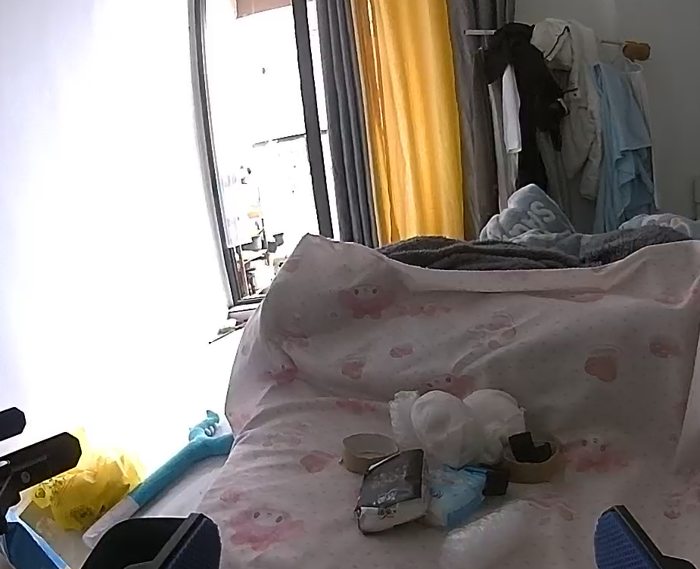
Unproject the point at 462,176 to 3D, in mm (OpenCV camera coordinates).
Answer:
(519, -531, 2160)

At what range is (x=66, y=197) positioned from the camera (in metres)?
1.363

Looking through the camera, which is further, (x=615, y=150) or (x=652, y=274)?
(x=615, y=150)

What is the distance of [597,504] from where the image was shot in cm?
29.1

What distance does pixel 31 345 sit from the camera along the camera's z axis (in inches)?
44.85

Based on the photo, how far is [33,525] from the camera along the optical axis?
925mm

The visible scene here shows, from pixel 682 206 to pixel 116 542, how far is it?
2745mm

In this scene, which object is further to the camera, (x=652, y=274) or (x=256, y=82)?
(x=256, y=82)

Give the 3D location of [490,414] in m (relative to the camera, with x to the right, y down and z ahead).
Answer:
(0.128, 0.117, 0.400)

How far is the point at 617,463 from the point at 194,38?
2.816 m

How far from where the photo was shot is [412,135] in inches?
82.89

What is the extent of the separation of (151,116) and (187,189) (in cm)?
47.5

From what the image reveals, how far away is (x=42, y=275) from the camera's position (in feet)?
4.006

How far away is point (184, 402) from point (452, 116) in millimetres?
1709

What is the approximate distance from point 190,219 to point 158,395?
938mm

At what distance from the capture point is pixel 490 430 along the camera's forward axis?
1.270 ft

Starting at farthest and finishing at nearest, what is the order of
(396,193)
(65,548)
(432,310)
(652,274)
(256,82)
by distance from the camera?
1. (256,82)
2. (396,193)
3. (65,548)
4. (432,310)
5. (652,274)

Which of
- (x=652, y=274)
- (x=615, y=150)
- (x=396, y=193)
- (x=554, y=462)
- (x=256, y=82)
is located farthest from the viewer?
(x=256, y=82)

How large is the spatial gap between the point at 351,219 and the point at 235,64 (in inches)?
61.41

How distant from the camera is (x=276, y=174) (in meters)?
3.094

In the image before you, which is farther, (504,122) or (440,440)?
(504,122)

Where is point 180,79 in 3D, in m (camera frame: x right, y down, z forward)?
(-0.920, -1.133, 2.231)

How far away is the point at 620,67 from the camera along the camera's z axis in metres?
1.807
